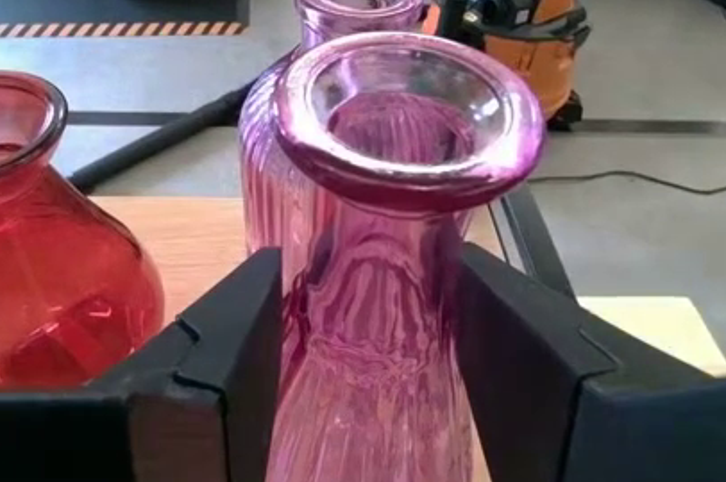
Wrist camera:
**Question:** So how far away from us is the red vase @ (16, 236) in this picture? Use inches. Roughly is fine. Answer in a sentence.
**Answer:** From the viewpoint of this photo, the red vase @ (16, 236) is 6 inches away.

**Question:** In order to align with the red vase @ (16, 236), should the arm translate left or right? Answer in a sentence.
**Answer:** Relative to my fingers, the red vase @ (16, 236) is on my left.

